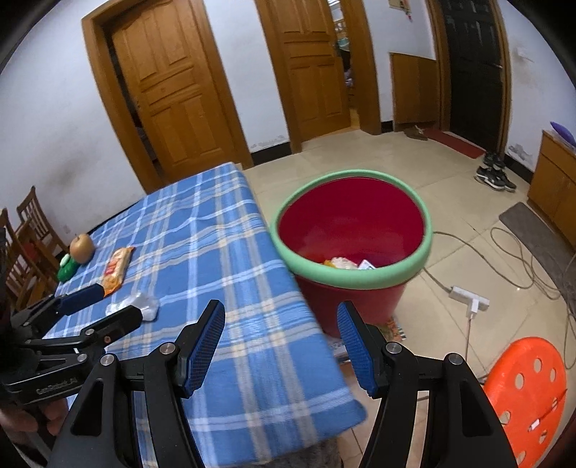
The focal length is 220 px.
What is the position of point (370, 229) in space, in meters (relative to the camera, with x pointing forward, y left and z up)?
(0.426, -0.178, 0.034)

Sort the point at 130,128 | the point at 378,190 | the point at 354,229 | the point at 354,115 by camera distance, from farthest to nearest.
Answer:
the point at 354,115, the point at 130,128, the point at 354,229, the point at 378,190

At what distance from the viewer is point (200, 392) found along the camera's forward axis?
0.510 ft

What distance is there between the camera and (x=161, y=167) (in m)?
1.937

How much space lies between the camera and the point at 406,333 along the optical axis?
24.56 inches

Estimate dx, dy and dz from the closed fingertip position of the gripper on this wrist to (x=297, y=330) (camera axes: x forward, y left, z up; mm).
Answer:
(57, -11, -38)

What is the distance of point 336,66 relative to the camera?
1.659 metres

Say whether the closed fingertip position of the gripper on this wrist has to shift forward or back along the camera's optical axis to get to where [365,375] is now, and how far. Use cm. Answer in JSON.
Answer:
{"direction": "back", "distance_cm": 6.0}

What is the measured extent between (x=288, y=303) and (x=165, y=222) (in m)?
0.300

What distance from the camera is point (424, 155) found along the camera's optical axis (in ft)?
4.775

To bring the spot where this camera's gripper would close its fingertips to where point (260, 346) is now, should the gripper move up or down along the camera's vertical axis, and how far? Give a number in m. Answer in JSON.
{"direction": "down", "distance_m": 0.052}

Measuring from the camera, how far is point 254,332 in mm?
193

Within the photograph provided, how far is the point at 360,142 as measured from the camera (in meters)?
1.801

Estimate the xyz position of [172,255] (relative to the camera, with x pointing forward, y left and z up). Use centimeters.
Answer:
(29.9, 16.2, -1.4)

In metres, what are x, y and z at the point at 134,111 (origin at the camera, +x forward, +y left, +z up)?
(1.487, 1.437, 1.297)

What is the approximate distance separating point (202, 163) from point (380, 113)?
1.811m

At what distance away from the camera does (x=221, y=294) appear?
0.232m

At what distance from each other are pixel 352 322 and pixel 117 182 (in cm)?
208.9

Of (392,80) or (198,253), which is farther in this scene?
(392,80)

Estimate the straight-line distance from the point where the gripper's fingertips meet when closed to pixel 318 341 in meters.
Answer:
0.070

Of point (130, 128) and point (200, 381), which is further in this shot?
point (130, 128)

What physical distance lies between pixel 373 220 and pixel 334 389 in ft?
1.113

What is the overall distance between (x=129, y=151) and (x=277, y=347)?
192.3 centimetres

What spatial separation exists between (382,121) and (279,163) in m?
1.187

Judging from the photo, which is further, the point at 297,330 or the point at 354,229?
the point at 354,229

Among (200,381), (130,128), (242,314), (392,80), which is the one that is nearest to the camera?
(200,381)

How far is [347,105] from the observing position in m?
2.002
